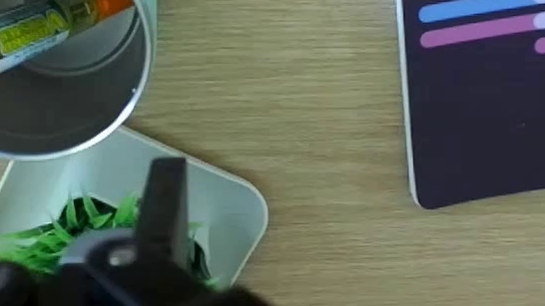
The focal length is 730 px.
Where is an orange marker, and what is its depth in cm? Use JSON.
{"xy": [26, 35], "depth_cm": 28.2}
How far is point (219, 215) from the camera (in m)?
0.403
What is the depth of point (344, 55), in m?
0.381
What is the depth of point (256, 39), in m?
0.374
